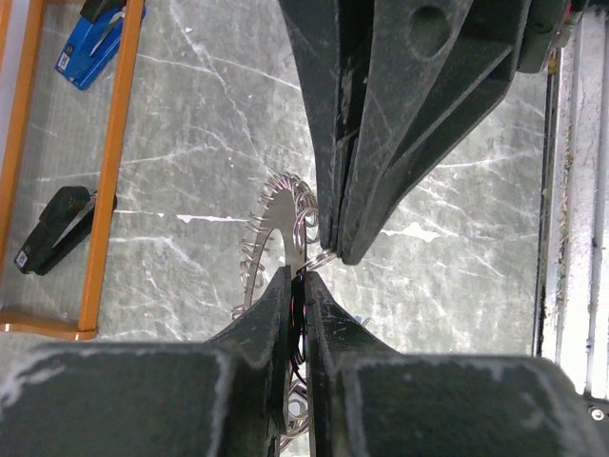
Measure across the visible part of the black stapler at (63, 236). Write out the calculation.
Physical size ≈ 6.0 cm
Endpoints: (39, 220), (77, 245)
Size in pixels = √((77 − 39)² + (245 − 220)²) = 45 px
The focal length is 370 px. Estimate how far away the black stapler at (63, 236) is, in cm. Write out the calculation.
Distance = focal length × physical size ÷ size in pixels = 370 × 6.0 ÷ 45 = 49.3 cm
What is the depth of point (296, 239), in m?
0.15
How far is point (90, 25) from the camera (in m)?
0.49
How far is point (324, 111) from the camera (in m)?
0.10
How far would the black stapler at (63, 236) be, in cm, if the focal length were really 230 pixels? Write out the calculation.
Distance = focal length × physical size ÷ size in pixels = 230 × 6.0 ÷ 45 = 30.7 cm
